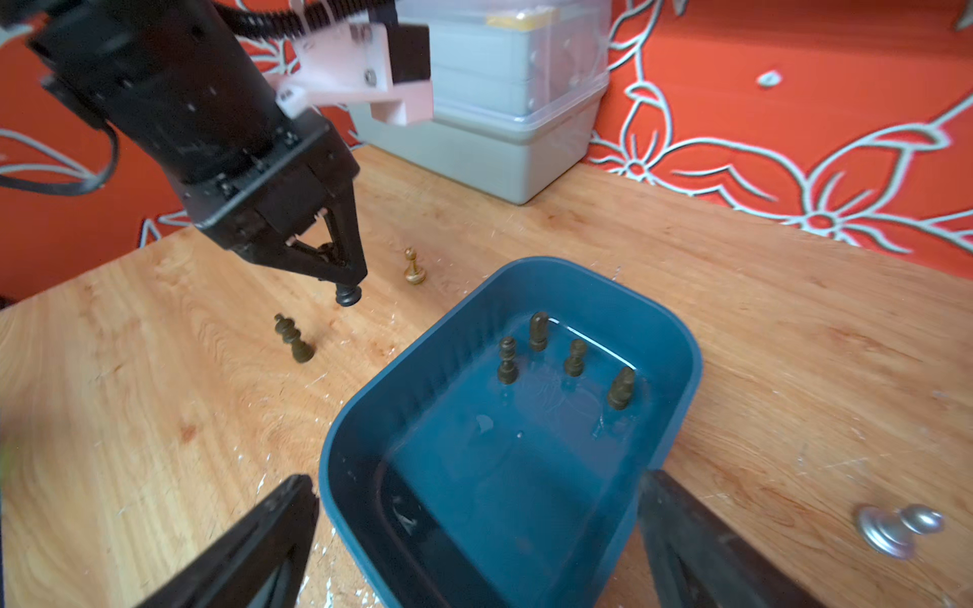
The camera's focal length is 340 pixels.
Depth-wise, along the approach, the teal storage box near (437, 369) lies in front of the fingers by one hundred sixty-three millimetres.
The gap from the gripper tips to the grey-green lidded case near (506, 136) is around four hundred nine millimetres.
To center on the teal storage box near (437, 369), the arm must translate left.
